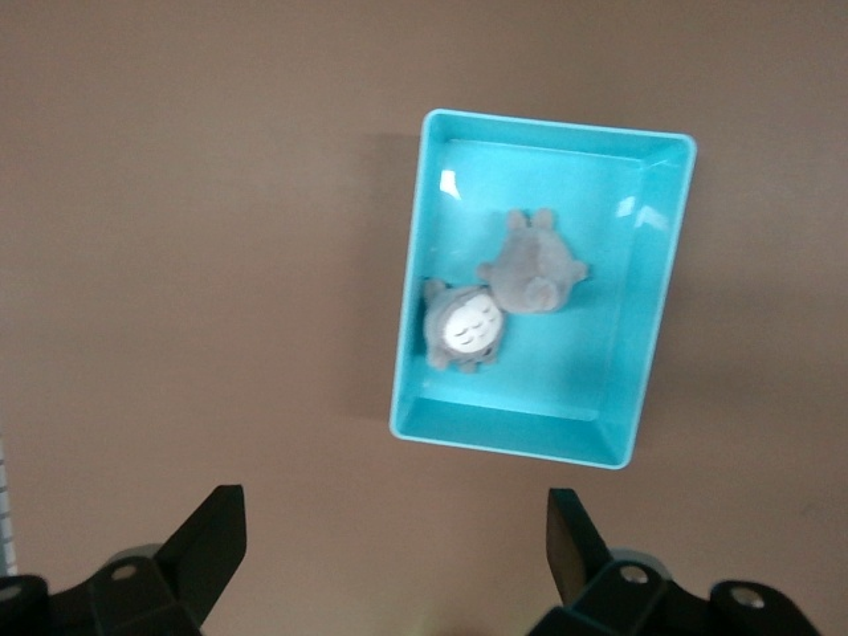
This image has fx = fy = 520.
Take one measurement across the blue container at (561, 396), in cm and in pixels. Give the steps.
True size: about 32.3 cm
Edges: (522, 455), (560, 123)
Apparent size = sqrt((560 - 522)^2 + (455 - 123)^2) = 334 px
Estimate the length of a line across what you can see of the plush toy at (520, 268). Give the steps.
True size: about 8.6 cm
Edges: (491, 288), (562, 241)
Apparent size = sqrt((562 - 491)^2 + (288 - 241)^2) = 85 px
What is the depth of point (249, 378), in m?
0.640
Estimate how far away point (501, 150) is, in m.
0.561
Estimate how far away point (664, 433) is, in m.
0.608
